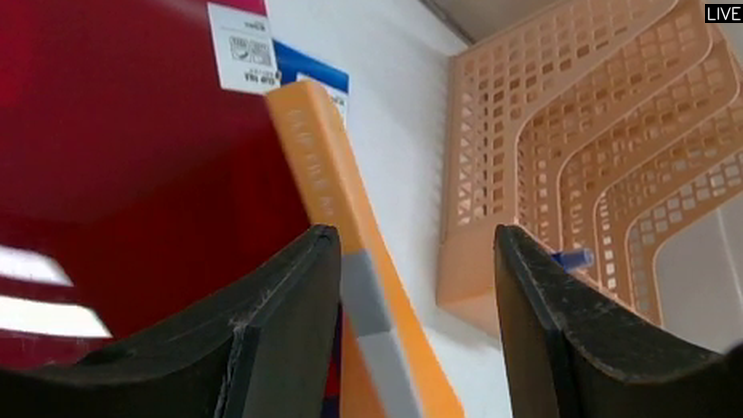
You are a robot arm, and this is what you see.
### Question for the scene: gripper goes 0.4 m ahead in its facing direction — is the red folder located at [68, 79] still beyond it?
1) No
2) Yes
1)

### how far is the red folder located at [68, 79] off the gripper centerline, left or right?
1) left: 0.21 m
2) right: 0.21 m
1)

